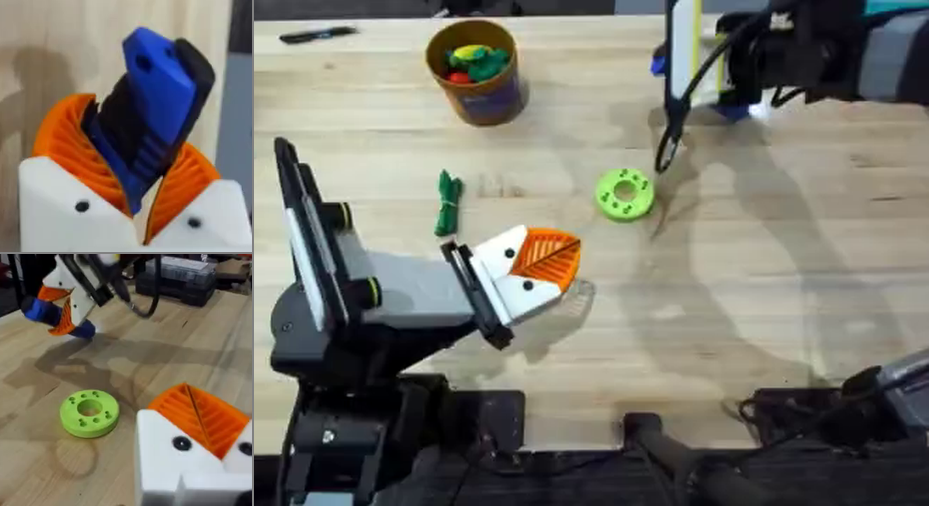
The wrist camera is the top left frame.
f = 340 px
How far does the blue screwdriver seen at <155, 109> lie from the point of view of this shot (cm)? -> about 15.0cm
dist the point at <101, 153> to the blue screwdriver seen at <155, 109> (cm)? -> about 4.0cm
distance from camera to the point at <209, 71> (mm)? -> about 145mm
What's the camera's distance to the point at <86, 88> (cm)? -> about 27.8cm
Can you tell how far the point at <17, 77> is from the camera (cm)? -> about 23.6cm
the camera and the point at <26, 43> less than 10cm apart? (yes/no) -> no
